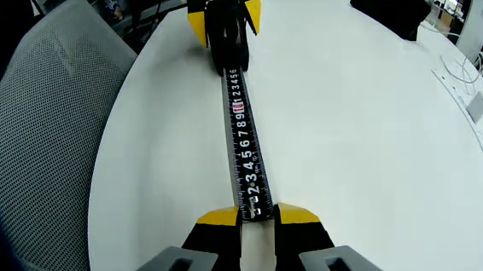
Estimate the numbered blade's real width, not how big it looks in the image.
~25 mm
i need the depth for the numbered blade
~120 mm
